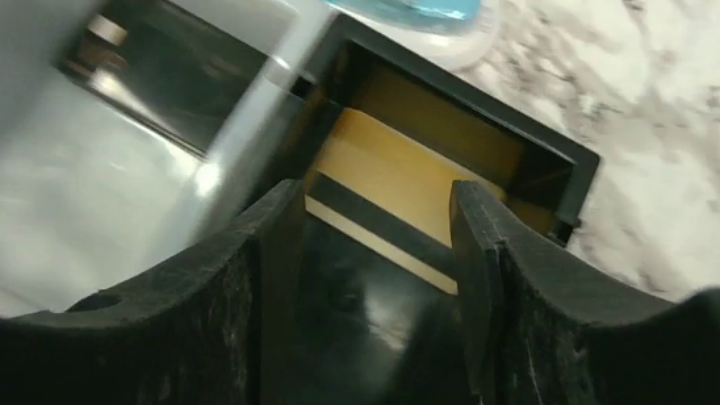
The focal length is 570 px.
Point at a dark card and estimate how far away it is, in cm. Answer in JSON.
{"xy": [151, 58], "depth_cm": 26.0}
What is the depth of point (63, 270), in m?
0.246
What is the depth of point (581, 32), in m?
0.326
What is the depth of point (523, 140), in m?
0.221
